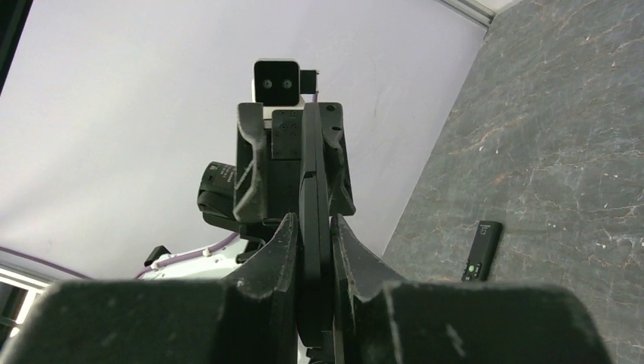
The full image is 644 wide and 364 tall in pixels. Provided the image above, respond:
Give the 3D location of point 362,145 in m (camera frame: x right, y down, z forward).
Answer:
(0.105, -0.092, 0.818)

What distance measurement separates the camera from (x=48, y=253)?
0.772m

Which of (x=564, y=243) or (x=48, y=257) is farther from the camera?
(x=48, y=257)

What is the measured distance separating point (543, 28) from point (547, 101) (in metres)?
0.171

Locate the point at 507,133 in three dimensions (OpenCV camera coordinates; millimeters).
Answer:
(299, -80, 521)

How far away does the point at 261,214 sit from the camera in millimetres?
246

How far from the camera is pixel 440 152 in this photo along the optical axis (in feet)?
2.336

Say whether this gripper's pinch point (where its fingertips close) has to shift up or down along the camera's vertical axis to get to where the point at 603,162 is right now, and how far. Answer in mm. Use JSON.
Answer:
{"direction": "up", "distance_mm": 39}

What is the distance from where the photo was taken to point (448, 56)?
2.652 feet

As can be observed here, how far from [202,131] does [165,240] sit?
0.924ft

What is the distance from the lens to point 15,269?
0.749 m

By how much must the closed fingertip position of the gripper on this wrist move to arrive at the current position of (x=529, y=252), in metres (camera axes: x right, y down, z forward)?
(0.252, 0.066, 0.241)

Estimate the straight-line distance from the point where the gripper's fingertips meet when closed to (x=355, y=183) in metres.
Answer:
0.686

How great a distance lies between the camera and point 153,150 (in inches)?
30.05

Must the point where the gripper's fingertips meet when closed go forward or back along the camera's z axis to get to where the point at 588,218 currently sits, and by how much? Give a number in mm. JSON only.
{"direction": "forward", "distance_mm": 188}

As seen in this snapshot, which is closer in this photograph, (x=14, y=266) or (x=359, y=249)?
(x=359, y=249)

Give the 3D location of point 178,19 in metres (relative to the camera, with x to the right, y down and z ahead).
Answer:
(-0.316, -0.367, 0.728)

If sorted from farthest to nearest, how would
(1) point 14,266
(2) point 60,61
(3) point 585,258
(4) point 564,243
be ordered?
(1) point 14,266, (2) point 60,61, (4) point 564,243, (3) point 585,258

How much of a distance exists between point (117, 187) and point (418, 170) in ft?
2.411

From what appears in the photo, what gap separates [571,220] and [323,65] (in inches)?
23.36

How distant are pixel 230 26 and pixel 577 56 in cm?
65.6

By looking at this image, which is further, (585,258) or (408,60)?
(408,60)

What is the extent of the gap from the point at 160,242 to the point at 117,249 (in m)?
0.103

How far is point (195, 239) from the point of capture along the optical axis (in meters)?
0.805

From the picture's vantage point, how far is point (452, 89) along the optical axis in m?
0.821

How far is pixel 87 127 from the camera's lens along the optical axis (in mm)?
740

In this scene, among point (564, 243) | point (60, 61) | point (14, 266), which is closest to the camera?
point (564, 243)
